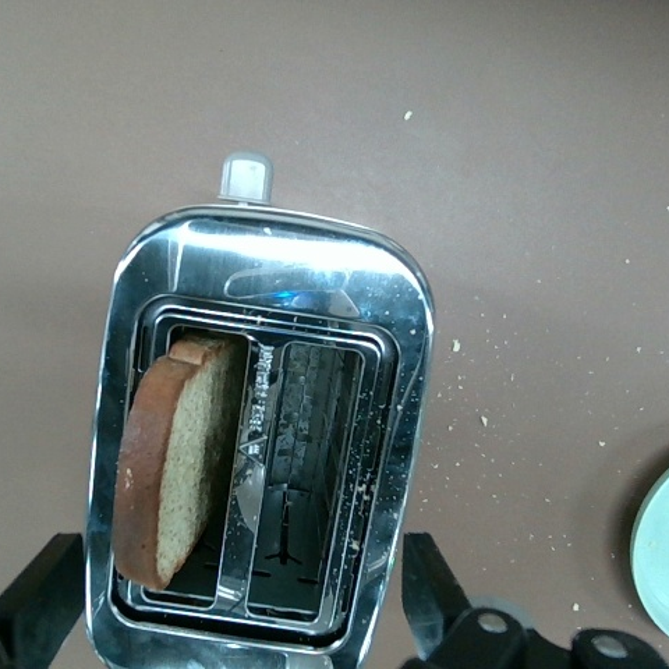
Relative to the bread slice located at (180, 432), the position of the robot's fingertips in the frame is lower.
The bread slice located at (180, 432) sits 0.067 m from the gripper's fingertips.
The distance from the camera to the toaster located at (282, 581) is 0.289 m.
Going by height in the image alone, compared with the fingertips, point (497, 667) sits lower.
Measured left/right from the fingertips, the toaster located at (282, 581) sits 0.012 m to the right.
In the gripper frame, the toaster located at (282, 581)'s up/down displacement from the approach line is 0.078 m down.
